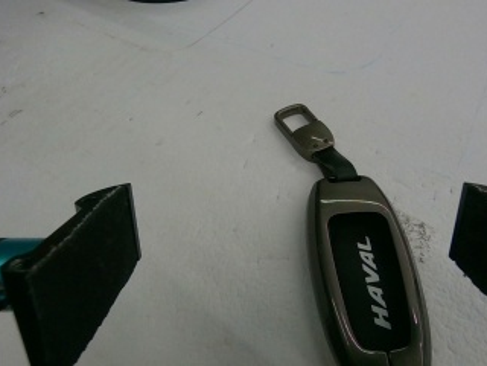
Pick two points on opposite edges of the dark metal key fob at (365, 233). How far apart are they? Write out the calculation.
Physical size ≈ 3.8 cm
Edges: (309, 247), (399, 226)
Size in the image = √((399 − 309)² + (247 − 226)²) = 92 px
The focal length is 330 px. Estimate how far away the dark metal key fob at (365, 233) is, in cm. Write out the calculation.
Depth = focal length × physical size / size in the image = 330 × 3.8 / 92 = 13.6 cm
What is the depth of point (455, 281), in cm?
13.9
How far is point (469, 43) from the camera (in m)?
0.239
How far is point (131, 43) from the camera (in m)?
0.265
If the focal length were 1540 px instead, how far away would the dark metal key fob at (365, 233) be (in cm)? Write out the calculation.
Depth = focal length × physical size / size in the image = 1540 × 3.8 / 92 = 63.6 cm
